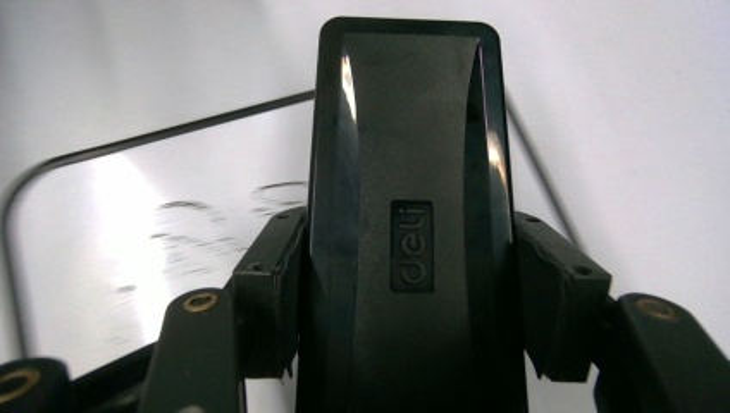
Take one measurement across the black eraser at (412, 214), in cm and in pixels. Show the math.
Physical size ≈ 4.2 cm
Edges: (310, 214), (510, 214)
Apparent size = 510 - 310 = 200 px
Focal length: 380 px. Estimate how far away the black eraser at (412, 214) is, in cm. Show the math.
Depth = focal length * physical size / apparent size = 380 * 4.2 / 200 = 8.0 cm
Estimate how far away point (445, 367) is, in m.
0.07
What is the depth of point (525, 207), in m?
0.13
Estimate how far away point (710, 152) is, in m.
0.15
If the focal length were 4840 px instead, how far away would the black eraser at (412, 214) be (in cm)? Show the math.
Depth = focal length * physical size / apparent size = 4840 * 4.2 / 200 = 101.6 cm
